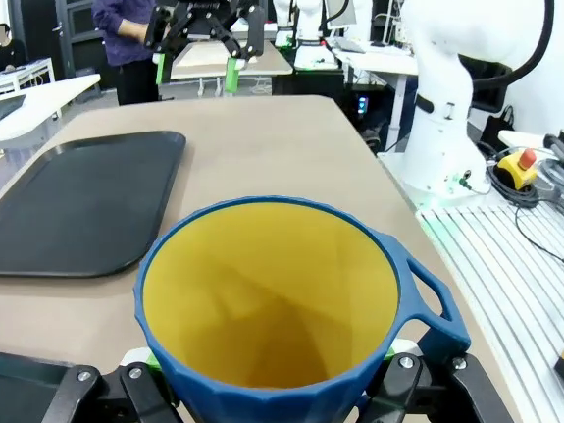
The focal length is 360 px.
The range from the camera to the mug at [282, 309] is fifteen centimetres.
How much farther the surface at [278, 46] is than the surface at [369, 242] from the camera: two hundred eleven centimetres.
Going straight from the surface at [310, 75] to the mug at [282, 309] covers one hundred sixty-three centimetres.
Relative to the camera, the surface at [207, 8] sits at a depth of thirty-six centimetres.
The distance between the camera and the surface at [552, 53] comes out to two hundred twenty centimetres.
